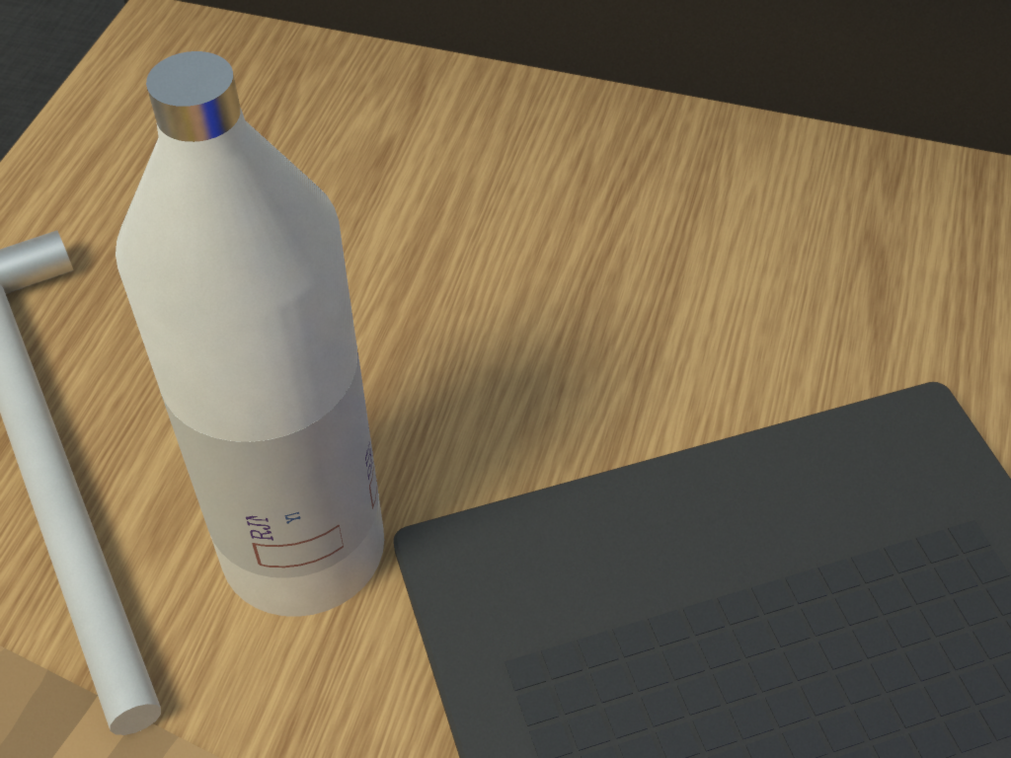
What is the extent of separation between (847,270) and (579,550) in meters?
0.276

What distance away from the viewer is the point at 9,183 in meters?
0.868

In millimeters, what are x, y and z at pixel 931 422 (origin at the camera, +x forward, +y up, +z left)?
(727, -25, -240)

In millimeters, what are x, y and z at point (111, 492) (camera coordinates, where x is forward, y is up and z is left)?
(714, -63, 218)

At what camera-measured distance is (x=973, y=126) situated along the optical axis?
0.873 meters

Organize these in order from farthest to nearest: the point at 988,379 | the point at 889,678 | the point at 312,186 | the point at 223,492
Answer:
1. the point at 988,379
2. the point at 889,678
3. the point at 223,492
4. the point at 312,186

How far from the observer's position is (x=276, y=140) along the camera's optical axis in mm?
894

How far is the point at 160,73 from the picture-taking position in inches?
17.74

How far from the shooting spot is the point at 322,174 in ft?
2.863

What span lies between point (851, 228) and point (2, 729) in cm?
58.1

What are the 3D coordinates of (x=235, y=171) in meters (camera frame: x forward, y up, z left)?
(0.465, 0.075, 0.097)

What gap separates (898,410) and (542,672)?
26.1cm

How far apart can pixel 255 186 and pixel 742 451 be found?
13.73 inches

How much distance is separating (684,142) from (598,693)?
1.381ft

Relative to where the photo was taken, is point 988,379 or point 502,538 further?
point 988,379

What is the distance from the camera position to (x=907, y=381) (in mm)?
761

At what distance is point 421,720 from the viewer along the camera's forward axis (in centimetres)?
63.0

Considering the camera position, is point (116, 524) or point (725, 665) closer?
point (725, 665)

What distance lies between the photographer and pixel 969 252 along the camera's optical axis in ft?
2.709

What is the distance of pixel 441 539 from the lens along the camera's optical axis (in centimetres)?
68.0

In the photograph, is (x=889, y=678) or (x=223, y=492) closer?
(x=223, y=492)

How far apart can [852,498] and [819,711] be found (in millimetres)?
127

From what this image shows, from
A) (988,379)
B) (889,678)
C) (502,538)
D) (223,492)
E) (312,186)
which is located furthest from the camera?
(988,379)
